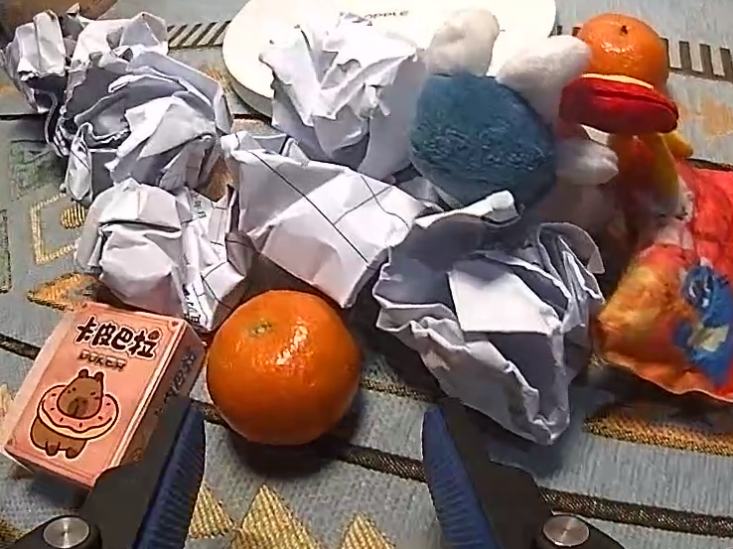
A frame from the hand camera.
If a crop box centered on the blue plush toy were slid until it was centered on the orange at pixel column 284, row 364, would it slide left or right?
=> left
If the photo is trimmed a little at a time from the bottom, which of the blue plush toy or the orange at pixel column 284, row 364 gets cut off first?
=> the orange
With pixel rows counted downward from the top edge, which has the smaller row number, the blue plush toy or the orange at pixel column 284, row 364?
=> the blue plush toy
In photo terms, if a rope tied to the red snack bag at pixel column 689, row 310 is pulled rightwards, does the red snack bag at pixel column 689, row 310 move toward the centre or away from the centre?
=> away from the centre
Suppose the blue plush toy is pushed on its left side, camera view. Does it slide toward the orange at pixel column 284, row 364?
=> no
